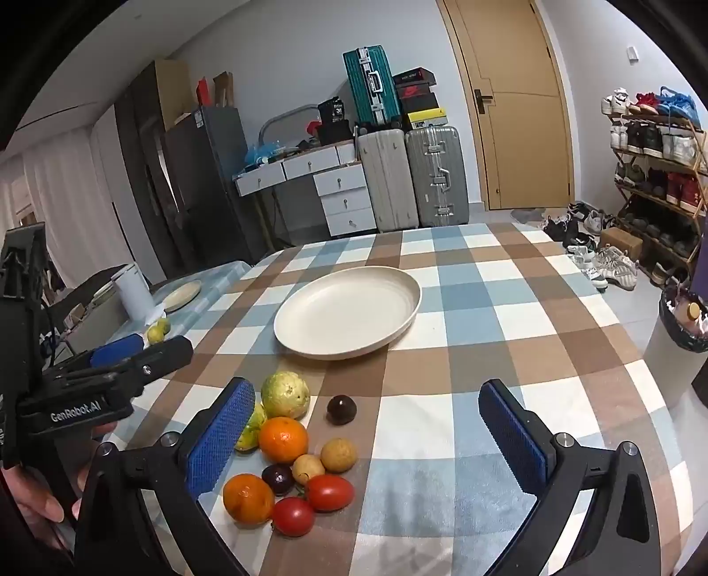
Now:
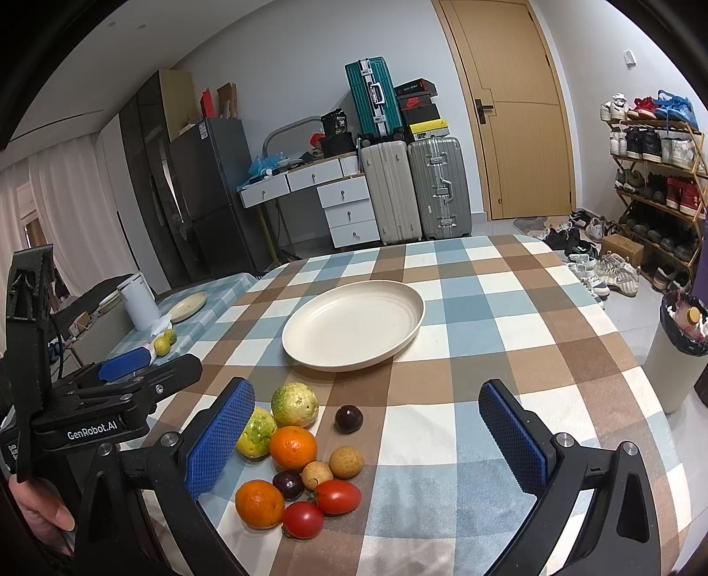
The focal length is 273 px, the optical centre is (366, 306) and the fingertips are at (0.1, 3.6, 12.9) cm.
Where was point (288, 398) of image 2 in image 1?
[278, 387]
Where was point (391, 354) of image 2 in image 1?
[387, 342]
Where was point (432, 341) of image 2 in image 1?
[429, 329]
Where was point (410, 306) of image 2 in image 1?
[406, 293]
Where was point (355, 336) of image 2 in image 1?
[349, 323]
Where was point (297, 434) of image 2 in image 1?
[287, 426]
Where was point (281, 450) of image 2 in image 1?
[270, 442]
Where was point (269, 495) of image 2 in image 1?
[258, 490]
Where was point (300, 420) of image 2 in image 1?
[291, 410]
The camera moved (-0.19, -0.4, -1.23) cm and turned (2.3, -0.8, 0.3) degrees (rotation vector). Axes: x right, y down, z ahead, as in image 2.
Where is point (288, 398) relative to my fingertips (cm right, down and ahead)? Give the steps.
In image 1: (278, 387)
Lens distortion: small
Without the rotation = (278, 387) rotated by (-2.3, 0.8, -0.3) degrees = (282, 399)
Parallax in x = 282 - 288 = -6 px, too small to triangulate
Depth by eye: about 23.4 cm
Right of the camera: about -7.2 cm
Down from the camera: about 8.4 cm
From the fingertips = (right, down, depth) - fingertips = (-7.2, 8.4, 23.4) - (0.1, 3.6, 12.9) = (-7.3, 4.8, 10.5) cm
Between the fingers? no
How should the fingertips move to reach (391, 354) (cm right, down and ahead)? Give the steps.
In image 1: (387, 342)
Lens distortion: small
Without the rotation = (387, 342) rotated by (-2.3, 0.8, -0.3) degrees = (391, 353)
Parallax in y = 353 - 354 = -1 px, too small to triangulate
Depth by eye: about 29.6 cm
Right of the camera = (x - centre x) * depth / focal length = (391 - 366) * 29.6 / 273 = 2.7 cm
Down from the camera = (y - centre y) * depth / focal length = (354 - 306) * 29.6 / 273 = 5.2 cm
From the fingertips = (right, down, depth) - fingertips = (2.7, 5.2, 29.6) - (0.1, 3.6, 12.9) = (2.6, 1.6, 16.7) cm
Between the fingers? no
